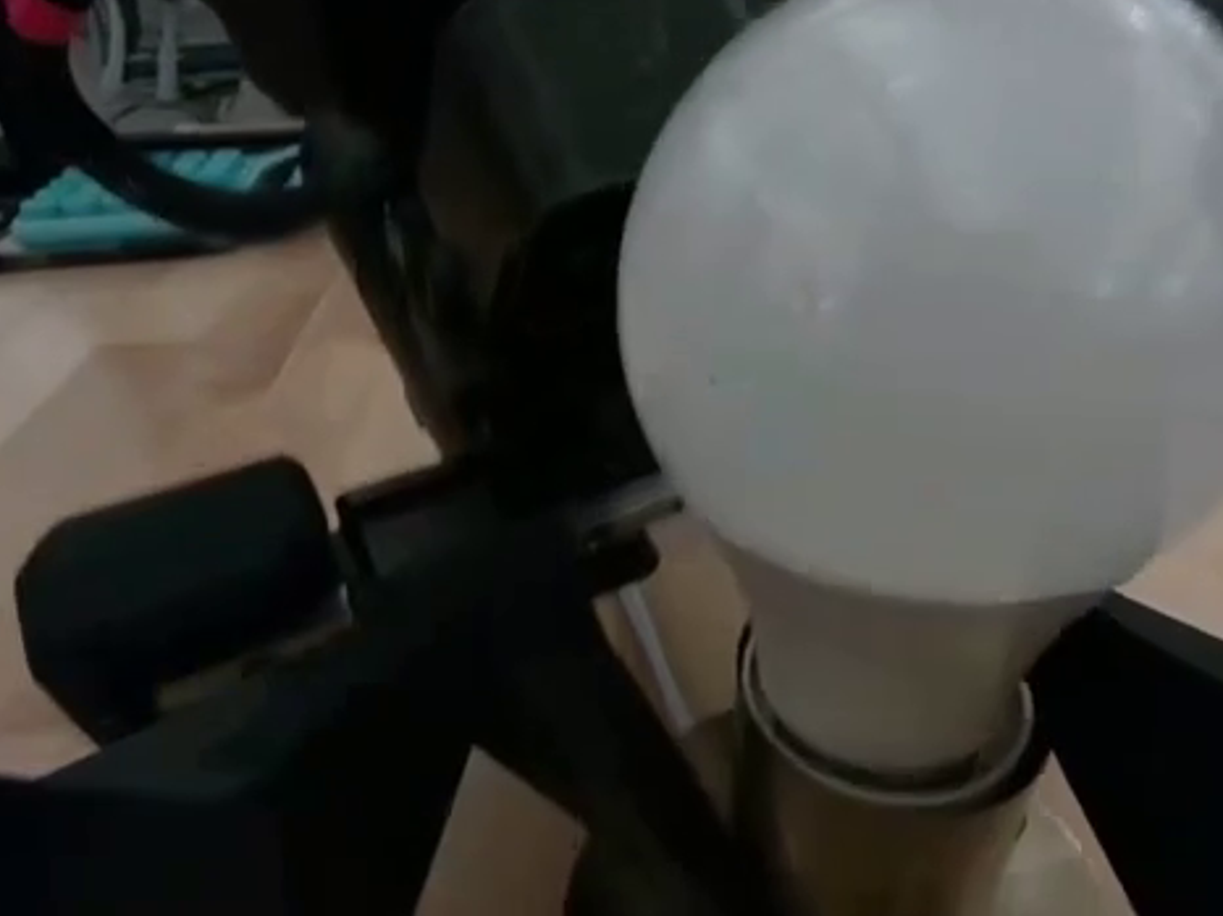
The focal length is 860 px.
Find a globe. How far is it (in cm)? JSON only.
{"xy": [977, 318], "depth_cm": 5.9}
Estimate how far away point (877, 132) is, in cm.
6.1
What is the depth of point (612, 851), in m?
0.127
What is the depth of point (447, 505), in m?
0.136
